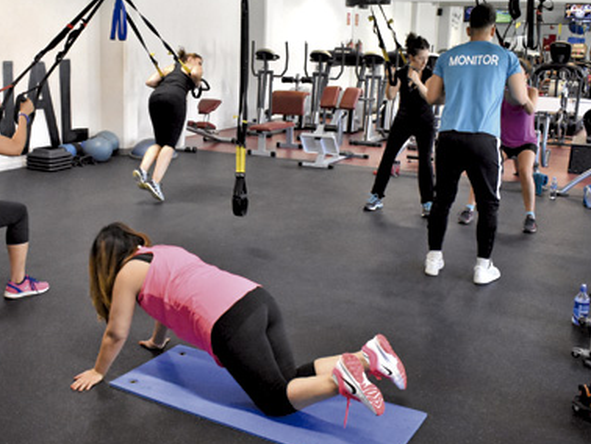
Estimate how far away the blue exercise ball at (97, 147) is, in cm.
726.8
